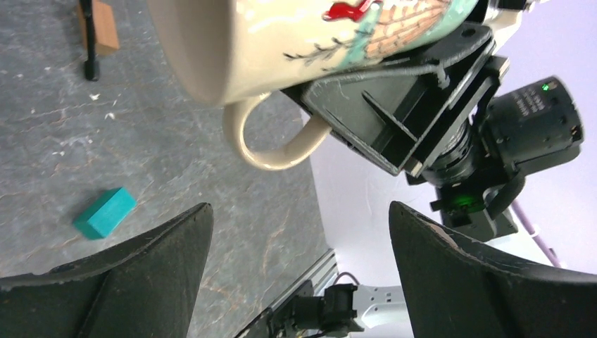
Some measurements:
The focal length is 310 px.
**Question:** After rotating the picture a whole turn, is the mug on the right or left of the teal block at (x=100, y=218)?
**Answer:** right

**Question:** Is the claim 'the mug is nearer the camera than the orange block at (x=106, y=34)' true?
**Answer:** yes

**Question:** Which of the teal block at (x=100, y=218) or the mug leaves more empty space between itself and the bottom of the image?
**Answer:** the mug

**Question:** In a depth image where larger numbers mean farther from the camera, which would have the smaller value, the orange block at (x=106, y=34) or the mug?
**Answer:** the mug

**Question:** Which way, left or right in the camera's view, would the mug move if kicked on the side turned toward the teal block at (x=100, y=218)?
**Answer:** right

